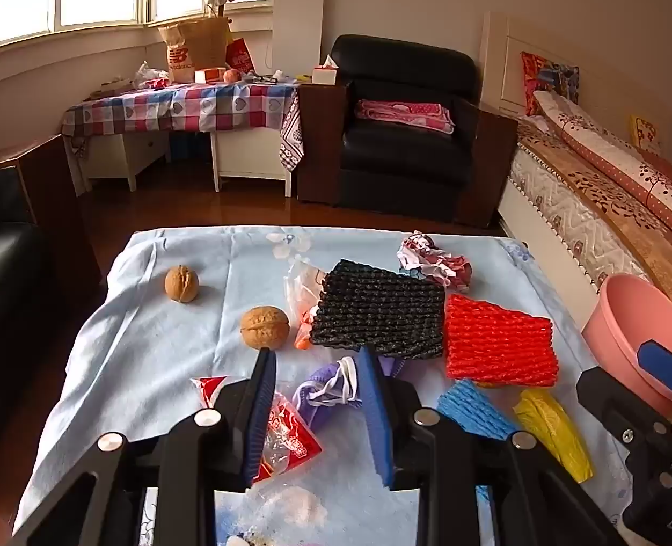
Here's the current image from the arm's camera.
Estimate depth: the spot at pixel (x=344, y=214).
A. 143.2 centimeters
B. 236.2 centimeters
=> A
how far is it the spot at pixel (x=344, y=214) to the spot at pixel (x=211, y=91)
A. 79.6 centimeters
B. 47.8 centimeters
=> A
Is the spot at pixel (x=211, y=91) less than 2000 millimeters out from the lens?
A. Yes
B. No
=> A
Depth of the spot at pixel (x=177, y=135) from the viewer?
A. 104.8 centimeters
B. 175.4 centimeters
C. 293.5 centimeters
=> B
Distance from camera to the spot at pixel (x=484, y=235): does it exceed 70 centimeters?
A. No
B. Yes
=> B
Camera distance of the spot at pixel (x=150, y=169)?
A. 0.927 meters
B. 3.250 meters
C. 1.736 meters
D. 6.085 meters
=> C
